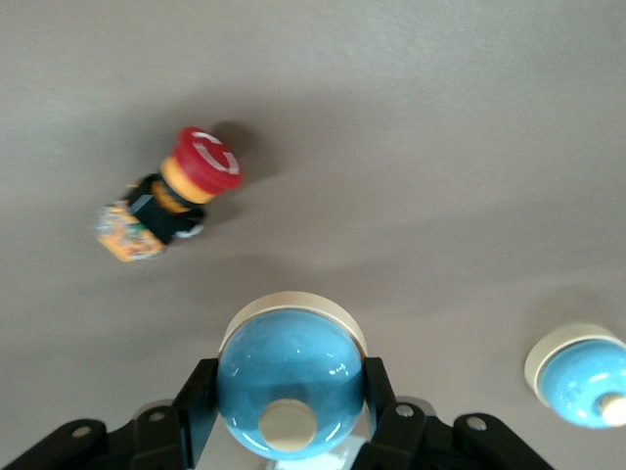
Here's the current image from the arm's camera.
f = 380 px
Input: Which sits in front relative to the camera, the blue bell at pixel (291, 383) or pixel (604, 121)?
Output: The blue bell at pixel (291, 383)
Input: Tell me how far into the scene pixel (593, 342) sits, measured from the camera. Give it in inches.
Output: 9.3 inches
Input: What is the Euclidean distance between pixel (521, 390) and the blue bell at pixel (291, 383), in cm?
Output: 21.8 centimeters
